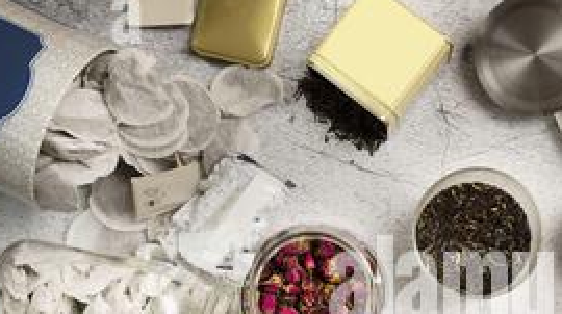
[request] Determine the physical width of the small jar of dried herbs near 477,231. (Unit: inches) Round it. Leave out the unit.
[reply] 3
